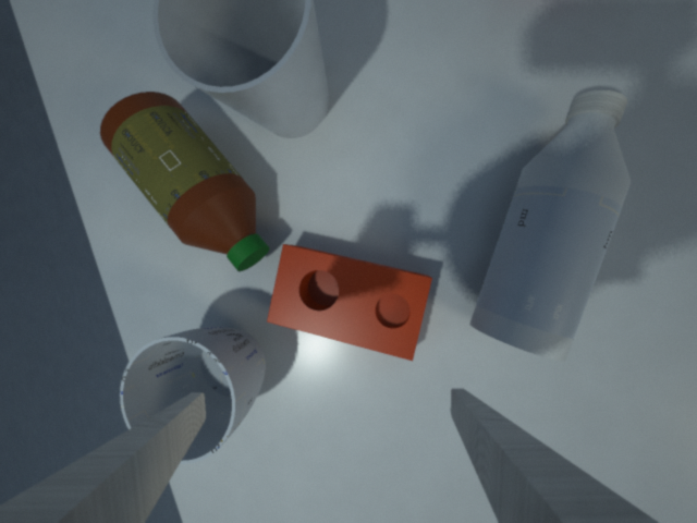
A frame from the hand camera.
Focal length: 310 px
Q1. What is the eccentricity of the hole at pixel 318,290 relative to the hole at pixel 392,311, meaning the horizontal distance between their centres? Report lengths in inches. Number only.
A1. 2.3

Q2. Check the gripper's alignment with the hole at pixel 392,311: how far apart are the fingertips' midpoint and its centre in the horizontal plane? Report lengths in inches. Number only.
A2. 1.4

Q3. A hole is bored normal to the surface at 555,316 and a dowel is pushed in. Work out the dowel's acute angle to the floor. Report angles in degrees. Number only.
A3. 80

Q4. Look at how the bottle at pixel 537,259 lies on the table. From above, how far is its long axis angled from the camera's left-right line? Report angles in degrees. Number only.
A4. 72

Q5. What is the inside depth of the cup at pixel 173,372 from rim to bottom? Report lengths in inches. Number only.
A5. 2.8

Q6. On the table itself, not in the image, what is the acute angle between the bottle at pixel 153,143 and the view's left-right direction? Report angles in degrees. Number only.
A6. 49

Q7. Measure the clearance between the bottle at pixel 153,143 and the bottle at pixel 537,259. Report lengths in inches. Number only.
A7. 6.3

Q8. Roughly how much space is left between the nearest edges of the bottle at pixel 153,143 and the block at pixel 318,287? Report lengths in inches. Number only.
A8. 0.4

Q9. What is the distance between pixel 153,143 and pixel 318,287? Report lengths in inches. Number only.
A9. 6.3

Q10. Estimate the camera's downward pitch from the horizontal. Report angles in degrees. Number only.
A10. 81

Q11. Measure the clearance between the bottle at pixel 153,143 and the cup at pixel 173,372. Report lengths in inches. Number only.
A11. 1.9

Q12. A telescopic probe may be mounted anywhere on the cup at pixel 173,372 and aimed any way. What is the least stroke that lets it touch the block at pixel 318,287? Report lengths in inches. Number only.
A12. 0.9

